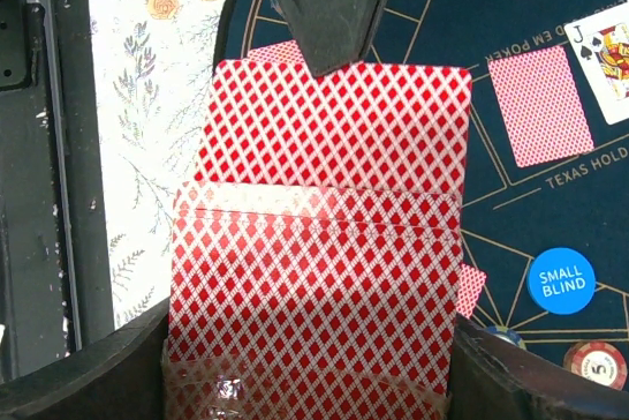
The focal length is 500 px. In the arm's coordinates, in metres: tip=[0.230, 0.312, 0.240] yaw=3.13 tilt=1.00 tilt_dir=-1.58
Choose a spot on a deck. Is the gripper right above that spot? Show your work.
Deck: at (307, 342)
Going straight down, the gripper lands at: (301, 303)
Error right in the picture ≈ 0.002 m
Error up in the picture ≈ -0.009 m
Picture right, in the arm's axes = (cos(yaw), sin(yaw)) = (cos(3.13), sin(3.13)) = (-1.000, 0.012)
Picture up, in the arm's axes = (-sin(yaw), cos(yaw)) = (-0.012, -1.000)
Move = error right × picture right + error up × picture up = 0.002 × (-1.000, 0.012) + (-0.009) × (-0.012, -1.000) = (-0.002, 0.009) m
New position = tip + move = (0.230, 0.312) + (-0.002, 0.009) = (0.228, 0.321) m
Length of the move = √((-0.002)² + 0.009²) = 0.009 m
Lined up (within 0.02 m)? 0.009 < 0.02, so yes
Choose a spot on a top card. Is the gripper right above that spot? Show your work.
Top card: at (342, 121)
Going straight down, the gripper lands at: (301, 303)
Error right in the picture ≈ 0.011 m
Error up in the picture ≈ 0.041 m
Picture right, in the arm's axes = (cos(yaw), sin(yaw)) = (cos(3.13), sin(3.13)) = (-1.000, 0.012)
Picture up, in the arm's axes = (-sin(yaw), cos(yaw)) = (-0.012, -1.000)
Move = error right × picture right + error up × picture up = 0.011 × (-1.000, 0.012) + 0.041 × (-0.012, -1.000) = (-0.011, -0.041) m
New position = tip + move = (0.230, 0.312) + (-0.011, -0.041) = (0.219, 0.271) m
Length of the move = √((-0.011)² + (-0.041)²) = 0.042 m
Lined up (within 0.02 m)? 0.042 ≥ 0.02, so no
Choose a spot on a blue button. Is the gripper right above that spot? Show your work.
Blue button: at (561, 282)
Going straight down, the gripper lands at: (301, 303)
Error right in the picture ≈ 0.190 m
Error up in the picture ≈ 0.015 m
Picture right, in the arm's axes = (cos(yaw), sin(yaw)) = (cos(3.13), sin(3.13)) = (-1.000, 0.012)
Picture up, in the arm's axes = (-sin(yaw), cos(yaw)) = (-0.012, -1.000)
Move = error right × picture right + error up × picture up = 0.190 × (-1.000, 0.012) + 0.015 × (-0.012, -1.000) = (-0.190, -0.013) m
New position = tip + move = (0.230, 0.312) + (-0.190, -0.013) = (0.040, 0.299) m
Length of the move = √((-0.190)² + (-0.013)²) = 0.190 m
Lined up (within 0.02 m)? 0.190 ≥ 0.02, so no
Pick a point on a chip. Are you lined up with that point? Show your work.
Chip: at (595, 364)
Going straight down, the gripper lands at: (301, 303)
Error right in the picture ≈ 0.208 m
Error up in the picture ≈ -0.045 m
Picture right, in the arm's axes = (cos(yaw), sin(yaw)) = (cos(3.13), sin(3.13)) = (-1.000, 0.012)
Picture up, in the arm's axes = (-sin(yaw), cos(yaw)) = (-0.012, -1.000)
Move = error right × picture right + error up × picture up = 0.208 × (-1.000, 0.012) + (-0.045) × (-0.012, -1.000) = (-0.207, 0.047) m
New position = tip + move = (0.230, 0.312) + (-0.207, 0.047) = (0.023, 0.359) m
Length of the move = √((-0.207)² + 0.047²) = 0.212 m
Lined up (within 0.02 m)? 0.212 ≥ 0.02, so no
